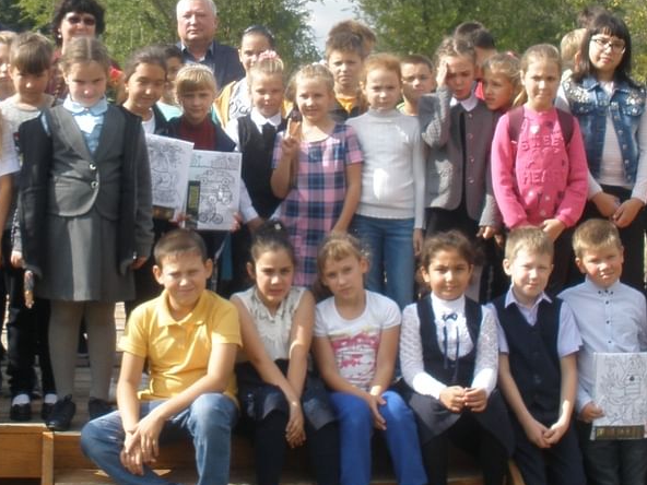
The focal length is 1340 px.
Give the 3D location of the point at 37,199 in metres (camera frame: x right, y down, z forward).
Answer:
(-1.19, -0.18, 5.53)

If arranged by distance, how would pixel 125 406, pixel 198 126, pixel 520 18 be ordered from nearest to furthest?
pixel 125 406, pixel 198 126, pixel 520 18

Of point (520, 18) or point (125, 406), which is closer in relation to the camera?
point (125, 406)

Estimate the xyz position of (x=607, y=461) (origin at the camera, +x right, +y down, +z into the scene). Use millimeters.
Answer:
(1184, 918, 5634)

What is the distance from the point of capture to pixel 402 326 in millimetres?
5597

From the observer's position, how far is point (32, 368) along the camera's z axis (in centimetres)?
592

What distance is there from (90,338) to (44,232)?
50cm

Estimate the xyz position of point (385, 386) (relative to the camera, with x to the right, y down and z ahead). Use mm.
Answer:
(251, 588, 5463)

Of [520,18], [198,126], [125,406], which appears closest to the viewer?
[125,406]

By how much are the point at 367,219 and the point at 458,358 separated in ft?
3.75

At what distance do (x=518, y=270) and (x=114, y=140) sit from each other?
179 cm

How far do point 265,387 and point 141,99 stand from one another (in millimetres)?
1504

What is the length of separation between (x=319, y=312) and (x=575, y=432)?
3.90 feet

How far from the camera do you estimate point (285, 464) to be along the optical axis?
5.63 m

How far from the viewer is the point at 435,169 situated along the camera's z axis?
654 cm

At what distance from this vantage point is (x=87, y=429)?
5155 millimetres

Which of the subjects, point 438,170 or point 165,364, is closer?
point 165,364

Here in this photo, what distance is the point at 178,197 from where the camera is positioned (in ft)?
19.6

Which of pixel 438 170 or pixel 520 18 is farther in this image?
pixel 520 18

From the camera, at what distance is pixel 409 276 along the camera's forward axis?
6482mm

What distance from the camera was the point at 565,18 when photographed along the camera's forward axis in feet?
103

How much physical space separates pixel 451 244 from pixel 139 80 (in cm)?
157

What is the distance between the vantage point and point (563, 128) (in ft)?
20.9
